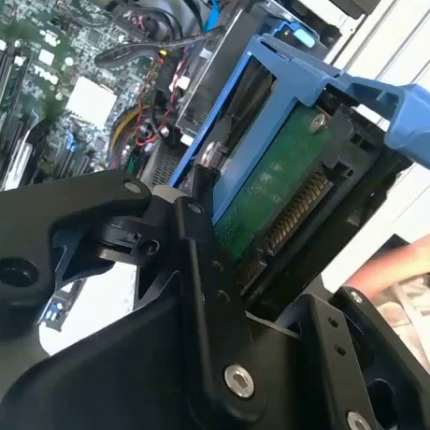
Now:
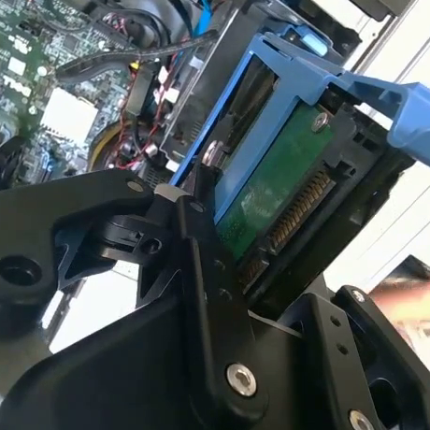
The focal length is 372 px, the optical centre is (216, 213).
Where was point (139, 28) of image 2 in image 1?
[154, 24]
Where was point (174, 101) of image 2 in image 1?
[185, 88]
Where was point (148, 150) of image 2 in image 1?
[162, 130]
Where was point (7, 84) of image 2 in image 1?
[37, 73]
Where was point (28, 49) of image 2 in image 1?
[57, 42]
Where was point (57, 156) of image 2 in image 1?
[79, 138]
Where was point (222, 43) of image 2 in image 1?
[228, 37]
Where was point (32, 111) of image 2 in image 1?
[58, 97]
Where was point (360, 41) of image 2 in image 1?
[340, 35]
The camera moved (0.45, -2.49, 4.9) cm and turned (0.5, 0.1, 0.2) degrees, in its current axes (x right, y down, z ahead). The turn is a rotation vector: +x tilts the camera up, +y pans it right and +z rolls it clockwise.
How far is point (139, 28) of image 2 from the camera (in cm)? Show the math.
Match in image 1: (154, 24)
Lens distortion: small
Without the rotation = (154, 24) rotated by (-0.5, -0.1, -0.2) degrees = (153, 28)
Parallax in x = 153 - 139 = 14 px
Pixels from centre = 153 - 216 = -63 px
Depth = (focal length * move right - pixels from centre * move ahead) / parallax = (372 * 0.45 - (-63) * 4.9) / 14 = (167.4 - (-308.7)) / 14 = 476.1 / 14 = 34.0 cm
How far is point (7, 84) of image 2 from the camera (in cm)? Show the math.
Match in image 1: (37, 73)
Lens distortion: small
Without the rotation = (37, 73) rotated by (-0.5, -0.1, -0.2) degrees = (36, 77)
Parallax in x = 36 - 7 = 29 px
Pixels from centre = 36 - 216 = -180 px
Depth = (focal length * move right - pixels from centre * move ahead) / parallax = (372 * 0.45 - (-180) * 4.9) / 29 = (167.4 - (-882)) / 29 = 1049.4 / 29 = 36.2 cm
